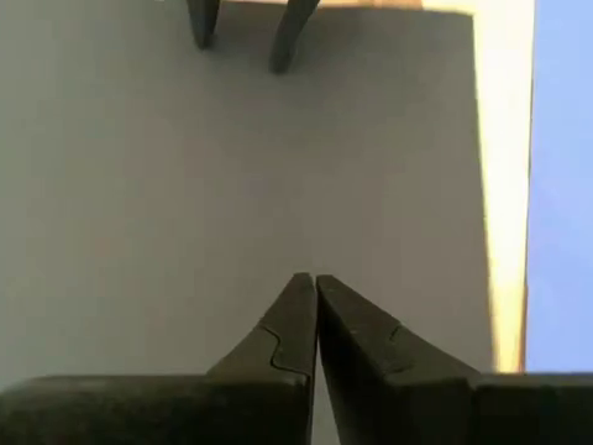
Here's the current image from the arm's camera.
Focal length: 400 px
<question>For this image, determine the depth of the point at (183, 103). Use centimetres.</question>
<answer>17.1 centimetres</answer>
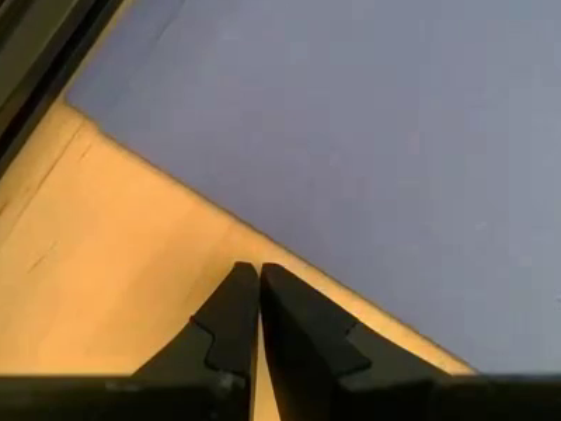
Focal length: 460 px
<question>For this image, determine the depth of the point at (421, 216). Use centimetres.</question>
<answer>12.2 centimetres</answer>
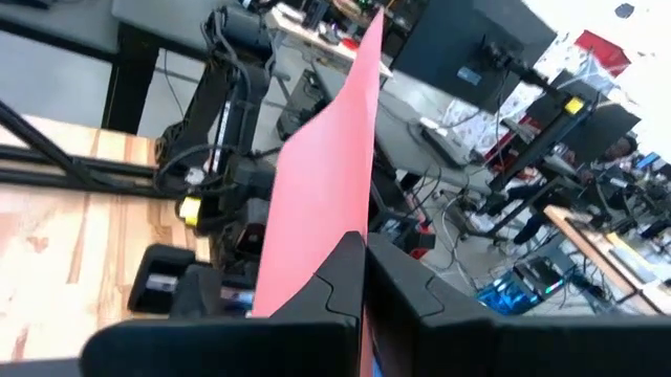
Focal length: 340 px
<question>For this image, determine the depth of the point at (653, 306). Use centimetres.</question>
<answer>180.7 centimetres</answer>
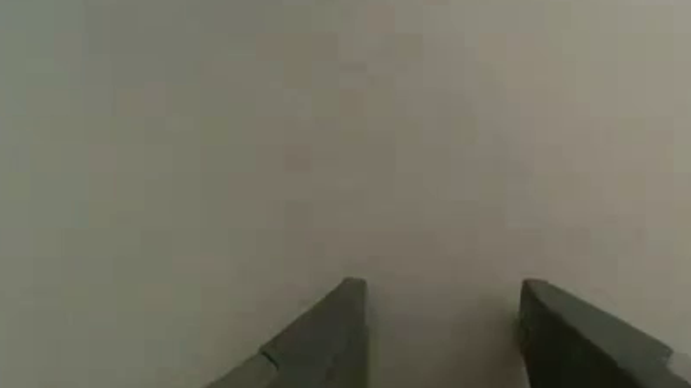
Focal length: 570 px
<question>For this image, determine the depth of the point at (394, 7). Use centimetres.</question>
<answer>12.7 centimetres</answer>
